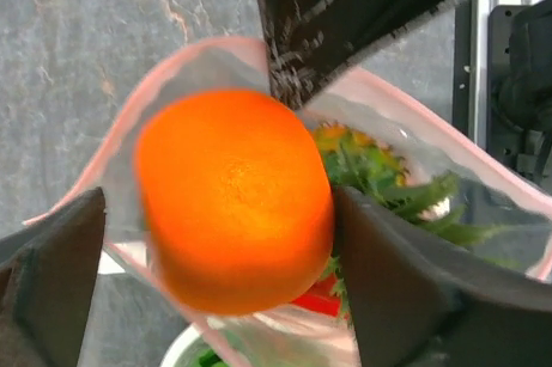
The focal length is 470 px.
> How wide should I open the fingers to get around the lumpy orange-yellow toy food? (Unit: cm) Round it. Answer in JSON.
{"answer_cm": 5}
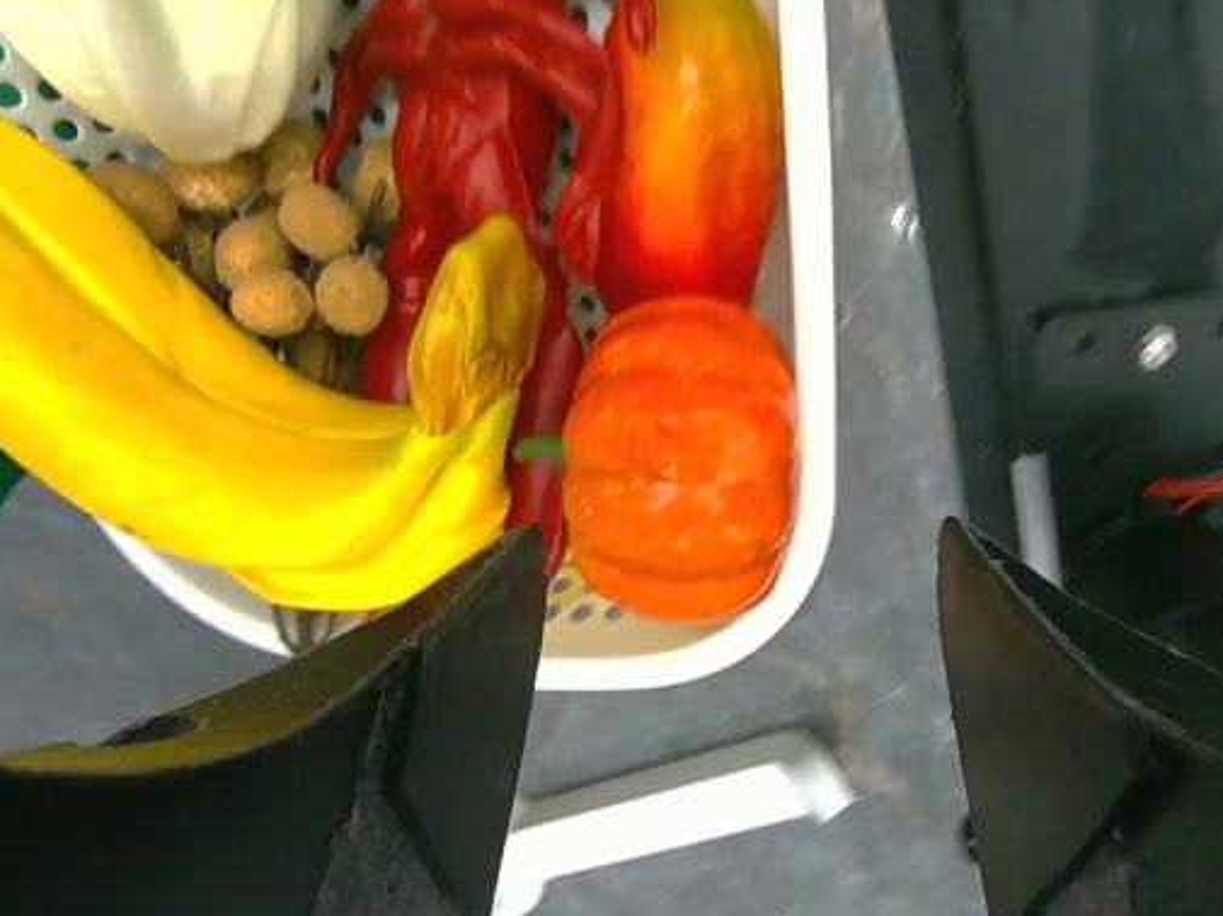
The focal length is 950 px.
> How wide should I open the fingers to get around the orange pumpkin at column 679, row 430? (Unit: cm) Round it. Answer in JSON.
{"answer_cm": 5}
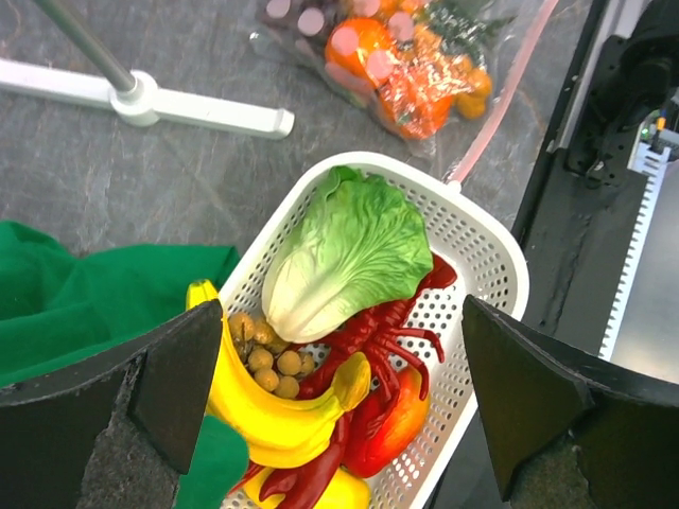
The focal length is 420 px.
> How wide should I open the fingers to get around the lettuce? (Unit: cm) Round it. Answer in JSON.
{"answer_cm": 12}
